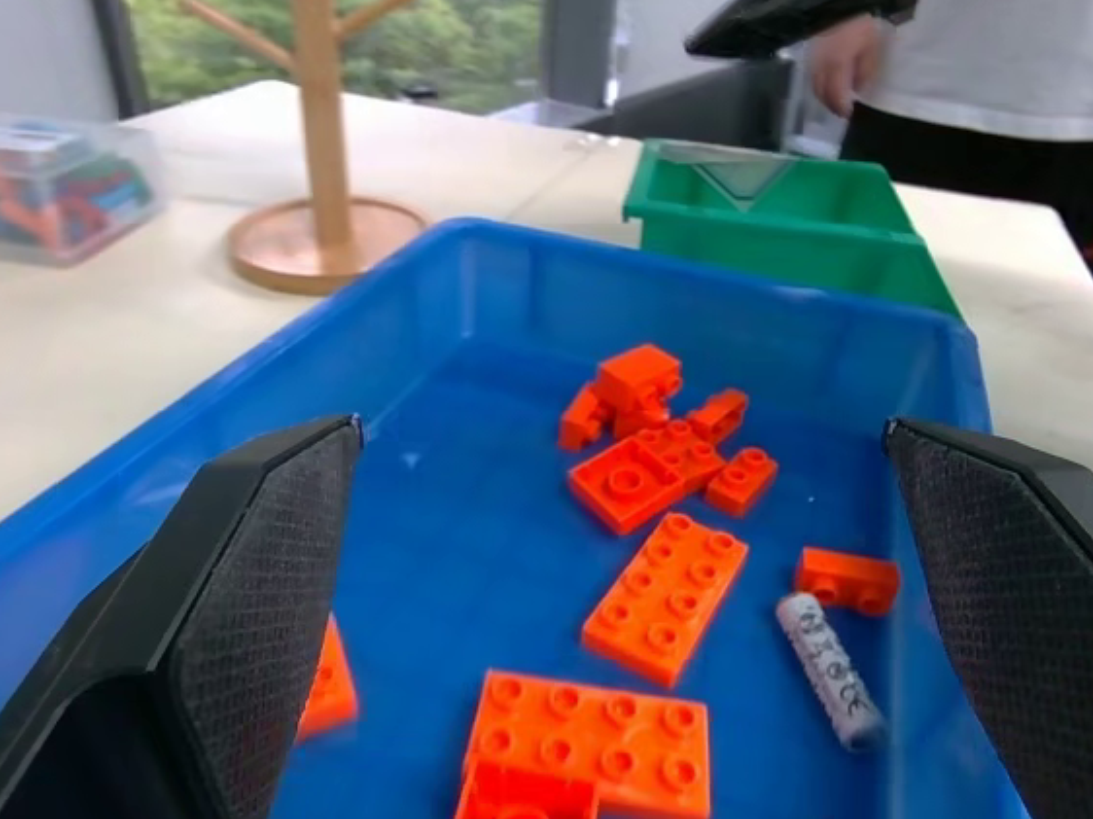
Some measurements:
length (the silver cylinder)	5 centimetres.
